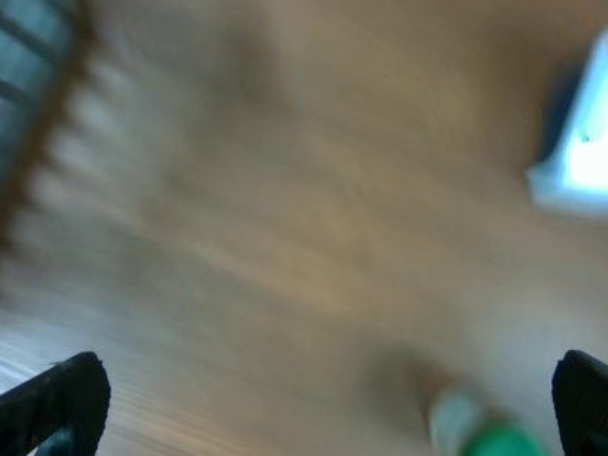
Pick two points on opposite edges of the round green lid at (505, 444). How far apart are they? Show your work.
Real size: about 5.5 cm
Opposite edges: (468, 444), (542, 444)
Apparent size = 542 - 468 = 74 px
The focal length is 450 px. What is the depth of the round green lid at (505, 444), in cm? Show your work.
Distance from the camera = focal length * real size / apparent size = 450 * 5.5 / 74 = 33.4 cm
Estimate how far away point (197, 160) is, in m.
0.373
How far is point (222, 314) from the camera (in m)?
0.376
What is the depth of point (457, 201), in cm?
40.2
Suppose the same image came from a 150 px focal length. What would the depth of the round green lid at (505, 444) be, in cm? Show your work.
Distance from the camera = focal length * real size / apparent size = 150 * 5.5 / 74 = 11.1 cm
